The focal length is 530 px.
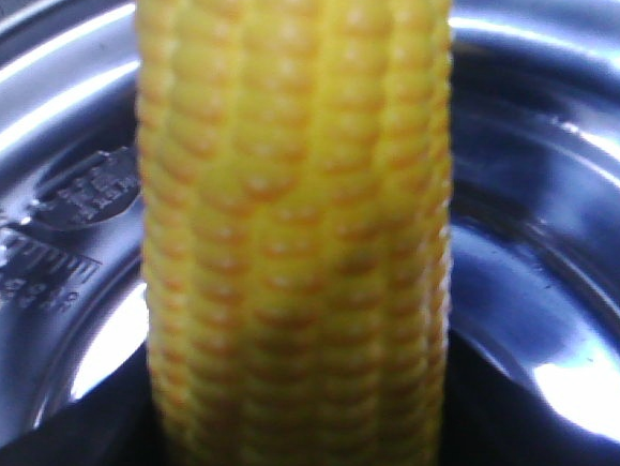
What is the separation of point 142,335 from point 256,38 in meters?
0.107

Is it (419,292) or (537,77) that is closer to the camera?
(419,292)

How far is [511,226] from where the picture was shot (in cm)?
14.7

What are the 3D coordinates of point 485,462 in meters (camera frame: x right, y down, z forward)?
(0.023, 0.030, 0.072)

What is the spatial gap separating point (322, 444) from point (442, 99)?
0.051 m

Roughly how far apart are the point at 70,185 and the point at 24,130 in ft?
0.057

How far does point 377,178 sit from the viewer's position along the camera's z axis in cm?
6.6

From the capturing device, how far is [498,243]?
149mm

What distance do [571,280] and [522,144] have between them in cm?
4.2

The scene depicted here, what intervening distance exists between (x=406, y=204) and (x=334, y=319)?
0.059 feet

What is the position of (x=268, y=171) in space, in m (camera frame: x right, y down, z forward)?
(-0.005, -0.007, 0.063)

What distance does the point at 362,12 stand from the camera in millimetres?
61

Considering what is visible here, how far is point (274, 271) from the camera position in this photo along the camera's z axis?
0.067 meters

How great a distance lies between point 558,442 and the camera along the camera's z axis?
67mm

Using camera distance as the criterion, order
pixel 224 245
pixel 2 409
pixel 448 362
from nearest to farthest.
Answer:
pixel 224 245 → pixel 448 362 → pixel 2 409

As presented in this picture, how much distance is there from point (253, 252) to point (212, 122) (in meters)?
0.017

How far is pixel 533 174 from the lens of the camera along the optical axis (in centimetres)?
13.3

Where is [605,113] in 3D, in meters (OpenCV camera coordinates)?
(0.061, -0.025, 0.111)

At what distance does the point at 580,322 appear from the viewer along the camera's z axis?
0.143 meters

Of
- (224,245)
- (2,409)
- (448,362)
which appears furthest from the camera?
(2,409)

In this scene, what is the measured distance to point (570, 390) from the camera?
0.142 m

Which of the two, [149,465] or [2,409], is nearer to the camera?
[149,465]

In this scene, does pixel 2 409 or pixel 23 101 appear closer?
pixel 23 101
